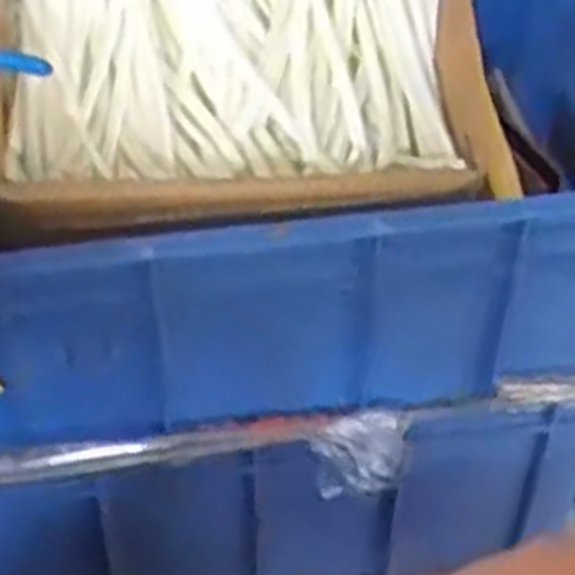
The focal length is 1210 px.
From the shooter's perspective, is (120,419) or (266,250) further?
(120,419)

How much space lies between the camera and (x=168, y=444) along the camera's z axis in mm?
813

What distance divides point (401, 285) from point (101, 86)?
0.244 m

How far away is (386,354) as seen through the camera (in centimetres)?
81.7

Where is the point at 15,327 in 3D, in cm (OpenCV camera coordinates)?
(-16.6, 2.5, 74.1)

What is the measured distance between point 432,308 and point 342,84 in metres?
0.168

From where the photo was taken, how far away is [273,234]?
720mm

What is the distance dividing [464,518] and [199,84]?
0.413 m

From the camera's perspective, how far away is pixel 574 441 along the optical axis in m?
0.953

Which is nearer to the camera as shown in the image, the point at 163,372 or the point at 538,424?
the point at 163,372

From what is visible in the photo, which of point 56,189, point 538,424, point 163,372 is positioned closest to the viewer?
point 56,189

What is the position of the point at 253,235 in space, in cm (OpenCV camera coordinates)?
(-2.0, -3.1, 72.3)

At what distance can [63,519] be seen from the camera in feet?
2.859

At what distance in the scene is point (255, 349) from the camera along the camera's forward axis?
0.799 m

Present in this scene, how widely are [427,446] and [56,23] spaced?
397 millimetres

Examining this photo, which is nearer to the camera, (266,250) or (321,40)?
(266,250)

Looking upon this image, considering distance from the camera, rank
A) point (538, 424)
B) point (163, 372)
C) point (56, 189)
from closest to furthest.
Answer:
point (56, 189)
point (163, 372)
point (538, 424)

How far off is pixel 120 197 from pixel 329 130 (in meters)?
0.164

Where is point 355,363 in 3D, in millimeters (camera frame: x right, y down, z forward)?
(46, 52, 821)

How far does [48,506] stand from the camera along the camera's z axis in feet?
2.808

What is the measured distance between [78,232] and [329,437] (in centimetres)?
22.3

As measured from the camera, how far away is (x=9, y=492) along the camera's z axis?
83.6 centimetres

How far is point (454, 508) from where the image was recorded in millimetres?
960
